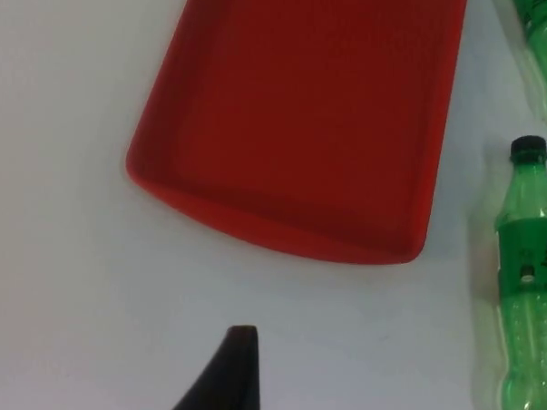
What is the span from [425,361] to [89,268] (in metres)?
0.274

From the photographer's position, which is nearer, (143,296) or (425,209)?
(143,296)

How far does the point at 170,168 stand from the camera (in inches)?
18.14

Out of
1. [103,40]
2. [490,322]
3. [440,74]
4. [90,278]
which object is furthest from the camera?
[440,74]

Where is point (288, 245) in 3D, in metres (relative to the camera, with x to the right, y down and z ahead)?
(0.012, 0.032, 0.438)

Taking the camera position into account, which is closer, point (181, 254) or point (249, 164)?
point (181, 254)

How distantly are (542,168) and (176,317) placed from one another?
33.4 cm

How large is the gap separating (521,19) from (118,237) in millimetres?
443

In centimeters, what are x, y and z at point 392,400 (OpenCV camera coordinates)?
(9.2, 15.1, 43.1)

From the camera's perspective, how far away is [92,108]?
1.561 feet

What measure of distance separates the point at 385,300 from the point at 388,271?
2.5 centimetres

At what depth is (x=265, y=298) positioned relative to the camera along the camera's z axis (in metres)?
0.442

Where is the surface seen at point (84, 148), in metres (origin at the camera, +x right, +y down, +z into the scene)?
(-0.156, -0.047, 0.462)

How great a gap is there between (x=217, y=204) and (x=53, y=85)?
0.585ft

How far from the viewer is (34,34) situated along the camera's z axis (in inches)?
19.33

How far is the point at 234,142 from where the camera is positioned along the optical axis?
0.481 meters

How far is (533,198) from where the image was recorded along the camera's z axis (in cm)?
47.4

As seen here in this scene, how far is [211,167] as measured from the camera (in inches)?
18.48

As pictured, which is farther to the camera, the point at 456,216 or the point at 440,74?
the point at 440,74

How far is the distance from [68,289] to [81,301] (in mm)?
13

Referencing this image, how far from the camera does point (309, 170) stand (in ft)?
1.586

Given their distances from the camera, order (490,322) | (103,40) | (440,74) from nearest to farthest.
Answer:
(490,322), (103,40), (440,74)

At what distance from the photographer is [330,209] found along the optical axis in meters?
0.473
